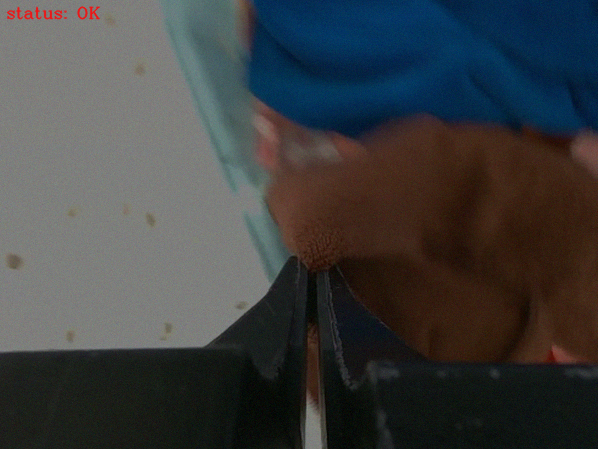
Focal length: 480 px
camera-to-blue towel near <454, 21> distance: 24.7 centimeters
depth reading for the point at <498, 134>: 23.1 centimeters
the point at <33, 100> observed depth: 36.4 centimeters
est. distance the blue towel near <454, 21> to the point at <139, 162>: 23.6 centimeters
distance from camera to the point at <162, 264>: 35.7 centimeters
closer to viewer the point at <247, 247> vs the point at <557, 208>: the point at <557, 208>
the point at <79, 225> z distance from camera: 36.4 centimeters
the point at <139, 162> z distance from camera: 35.6 centimeters
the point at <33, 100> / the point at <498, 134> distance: 33.0 centimeters
